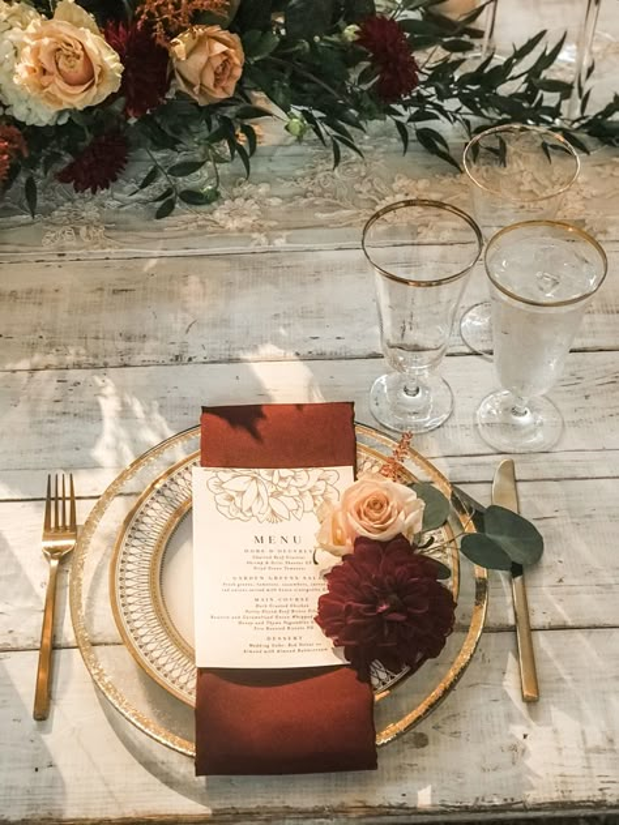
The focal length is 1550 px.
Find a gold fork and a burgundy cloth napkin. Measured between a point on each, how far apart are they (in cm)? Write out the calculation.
Gold fork: pixel (54, 555), depth: about 124.2 cm
Burgundy cloth napkin: pixel (282, 695), depth: about 114.8 cm
Difference in the image plane: about 20.7 cm
Depth difference = 124.2 - 114.8 = 9.4 cm
Distance = sqrt(difference in the image plane^2 + depth difference^2) = sqrt(20.7^2 + 9.4^2) = 22.7 cm
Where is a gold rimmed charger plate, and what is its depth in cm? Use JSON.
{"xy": [165, 636], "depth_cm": 118.2}
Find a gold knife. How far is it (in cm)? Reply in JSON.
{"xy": [519, 586], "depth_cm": 122.2}
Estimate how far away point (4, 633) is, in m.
1.22
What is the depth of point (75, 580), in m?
1.22
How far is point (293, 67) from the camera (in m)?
1.50
